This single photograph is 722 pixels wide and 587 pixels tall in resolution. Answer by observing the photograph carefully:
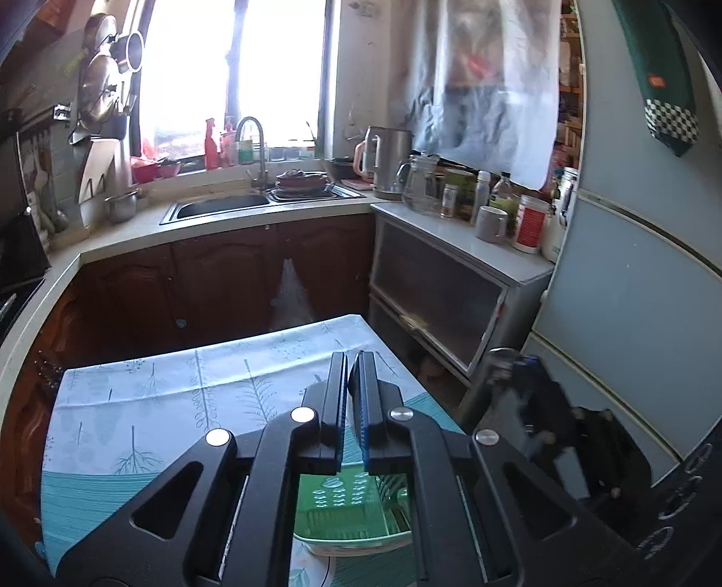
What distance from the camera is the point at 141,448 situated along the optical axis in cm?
25.1

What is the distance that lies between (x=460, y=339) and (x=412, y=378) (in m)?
0.365

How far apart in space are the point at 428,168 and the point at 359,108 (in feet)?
2.280

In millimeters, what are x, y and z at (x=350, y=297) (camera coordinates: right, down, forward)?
(-13, 58, 1158)

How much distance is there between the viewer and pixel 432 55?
0.907 meters

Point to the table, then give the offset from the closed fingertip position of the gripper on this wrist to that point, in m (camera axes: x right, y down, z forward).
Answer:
(158, 398), offset (-0.312, 0.148, 0.206)

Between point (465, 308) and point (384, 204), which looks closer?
point (465, 308)

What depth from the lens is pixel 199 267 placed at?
0.802 meters

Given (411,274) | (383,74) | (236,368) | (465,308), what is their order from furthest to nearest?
1. (383,74)
2. (411,274)
3. (465,308)
4. (236,368)

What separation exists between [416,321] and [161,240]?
0.867m

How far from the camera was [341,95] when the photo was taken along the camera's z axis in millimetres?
1218

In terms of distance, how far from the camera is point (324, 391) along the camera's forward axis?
9.2cm

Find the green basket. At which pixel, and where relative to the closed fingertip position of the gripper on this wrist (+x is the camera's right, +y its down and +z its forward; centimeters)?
(357, 510), offset (0.4, 21.9, 10.4)

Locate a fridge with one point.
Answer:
(632, 294)

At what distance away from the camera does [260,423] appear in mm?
336

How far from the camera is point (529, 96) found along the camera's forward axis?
62.6cm

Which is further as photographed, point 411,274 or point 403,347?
point 403,347

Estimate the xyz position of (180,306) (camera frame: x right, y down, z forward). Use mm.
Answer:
(-590, 77, 817)

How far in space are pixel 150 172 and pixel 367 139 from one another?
1.024 meters

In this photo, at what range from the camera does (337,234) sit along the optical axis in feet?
3.292
